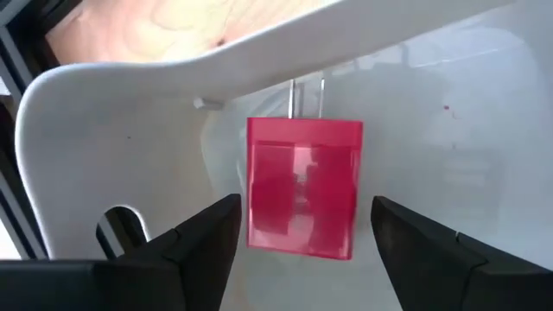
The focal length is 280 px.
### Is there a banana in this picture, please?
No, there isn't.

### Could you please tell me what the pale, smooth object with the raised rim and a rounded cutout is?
It looks like a white plastic bin or tray.

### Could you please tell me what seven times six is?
Seven times six is forty-two.

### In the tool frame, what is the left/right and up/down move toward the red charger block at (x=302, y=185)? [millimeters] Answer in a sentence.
That's 1 mm left and 9 mm up.

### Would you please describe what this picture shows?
A red, shiny, squarish block lies in a white plastic container between two dark gripper fingers, with a wooden surface visible beyond the rim.

